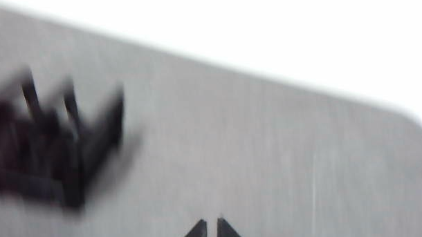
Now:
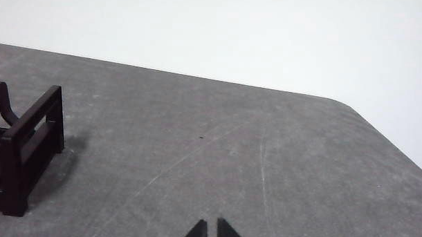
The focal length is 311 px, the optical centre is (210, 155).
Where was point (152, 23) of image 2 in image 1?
[215, 15]
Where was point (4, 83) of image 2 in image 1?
[73, 77]
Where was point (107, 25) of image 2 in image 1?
[171, 15]
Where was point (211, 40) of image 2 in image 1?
[274, 35]
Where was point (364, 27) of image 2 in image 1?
out of view
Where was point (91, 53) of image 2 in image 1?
[153, 42]
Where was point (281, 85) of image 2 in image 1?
[344, 86]
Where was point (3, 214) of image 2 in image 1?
[64, 204]
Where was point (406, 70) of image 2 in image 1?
out of view
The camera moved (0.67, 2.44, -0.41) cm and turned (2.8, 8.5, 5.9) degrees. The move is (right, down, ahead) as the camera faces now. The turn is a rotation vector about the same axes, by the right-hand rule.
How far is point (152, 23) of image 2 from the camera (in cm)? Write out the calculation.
In image 1: (215, 15)
Lens distortion: small
Corrected for the turn = (215, 15) rotated by (-2.8, -8.5, -5.9) degrees = (155, 34)
Shift in y = 34 − 23 = 11 px
Pixels from centre = 34 − 155 = -121 px
Depth = (focal length × move down − pixels from centre × move ahead) / shift = (311 × 2.44 − (-121) × (-0.41)) / 11 = (758.84 − 49.61) / 11 = 709.23 / 11 = 64.5 cm
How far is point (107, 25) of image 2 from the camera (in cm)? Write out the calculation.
In image 1: (171, 15)
Lens distortion: small
Corrected for the turn = (171, 15) rotated by (-2.8, -8.5, -5.9) degrees = (110, 36)
Shift in y = 36 − 25 = 11 px
Pixels from centre = 36 − 155 = -119 px
Depth = (focal length × move down − pixels from centre × move ahead) / shift = (311 × 2.44 − (-119) × (-0.41)) / 11 = (758.84 − 48.79) / 11 = 710.05 / 11 = 64.5 cm
